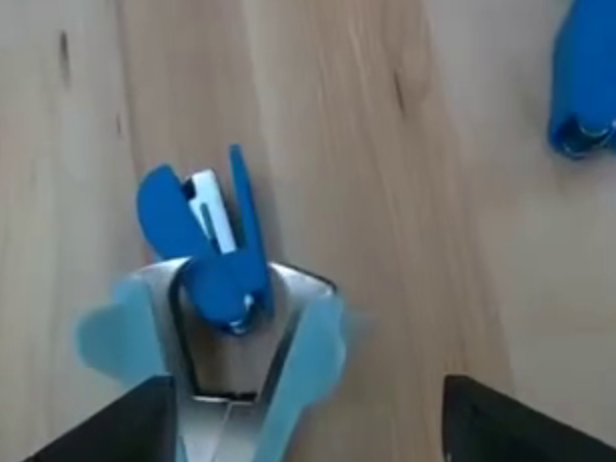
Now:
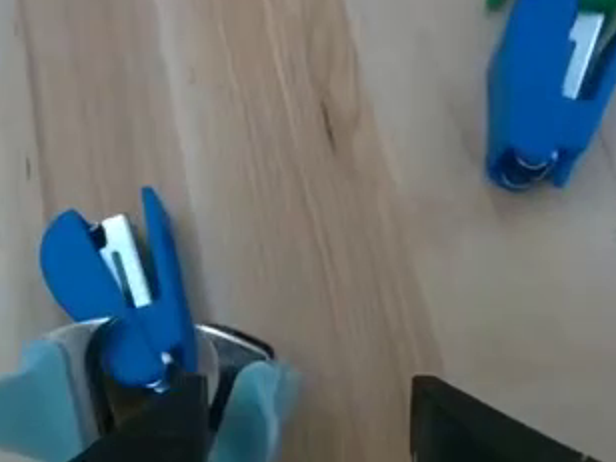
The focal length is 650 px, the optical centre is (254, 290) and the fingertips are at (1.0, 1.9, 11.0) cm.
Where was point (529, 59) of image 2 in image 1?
[593, 34]
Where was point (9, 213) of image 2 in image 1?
[99, 161]
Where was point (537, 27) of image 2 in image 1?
[603, 3]
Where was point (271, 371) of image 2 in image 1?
[336, 302]
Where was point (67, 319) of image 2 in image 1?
[152, 264]
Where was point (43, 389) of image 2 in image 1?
[130, 319]
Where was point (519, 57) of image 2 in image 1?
[584, 32]
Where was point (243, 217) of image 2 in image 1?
[316, 173]
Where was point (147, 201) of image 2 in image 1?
[233, 158]
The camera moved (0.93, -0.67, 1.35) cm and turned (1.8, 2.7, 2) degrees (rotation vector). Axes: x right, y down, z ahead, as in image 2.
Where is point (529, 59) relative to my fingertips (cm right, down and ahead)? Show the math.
Same point in image 1: (593, 34)
Lens distortion: small, but the parallax is too slight for a reliable depth
Depth by eye ≈ 12.3 cm
Right of the camera = (x - centre x) * depth / focal length = (529 - 254) * 12.3 / 650 = 5.2 cm
Down from the camera = (y - centre y) * depth / focal length = (59 - 290) * 12.3 / 650 = -4.4 cm
From the fingertips = (right, down, depth) - fingertips = (5.2, -4.4, 12.3) - (1.0, 1.9, 11.0) = (4.2, -6.3, 1.3) cm
Between the fingers? no
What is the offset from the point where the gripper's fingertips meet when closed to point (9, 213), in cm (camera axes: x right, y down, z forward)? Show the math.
Same point in image 1: (99, 161)
Lens distortion: small
Without the rotation = (99, 161) rotated by (-1.8, -2.7, -2) degrees = (63, 187)
Parallax in x = 63 - 9 = 54 px
Pixels from centre = 63 - 254 = -191 px
Depth = (focal length * move right - pixels from centre * move ahead) / parallax = (650 * 0.93 - (-191) * 1.35) / 54 = (604.5 - (-257.85)) / 54 = 862.35 / 54 = 16.0 cm
Right of the camera = (x - centre x) * depth / focal length = (9 - 254) * 16.0 / 650 = -6.0 cm
Down from the camera = (y - centre y) * depth / focal length = (213 - 290) * 16.0 / 650 = -1.9 cm
From the fingertips = (right, down, depth) - fingertips = (-6.0, -1.9, 16.0) - (1.0, 1.9, 11.0) = (-7.0, -3.8, 5.0) cm
Between the fingers? no
